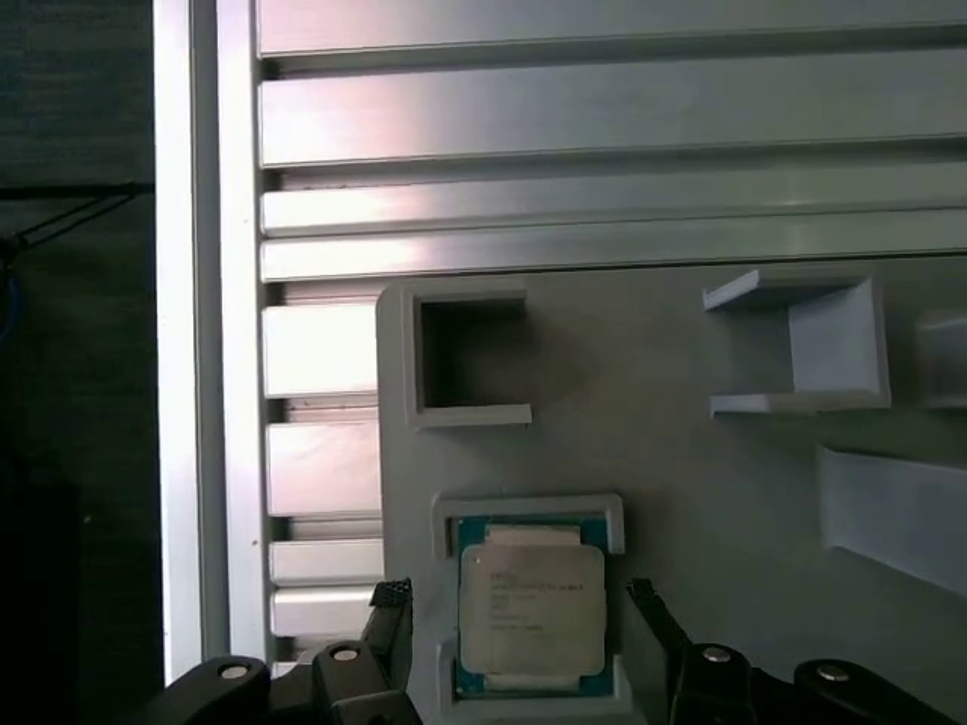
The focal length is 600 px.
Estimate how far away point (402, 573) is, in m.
0.192
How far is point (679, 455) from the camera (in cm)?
19.3
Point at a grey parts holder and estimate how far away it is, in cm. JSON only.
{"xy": [813, 325], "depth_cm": 18.0}
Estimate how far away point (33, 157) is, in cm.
109.6
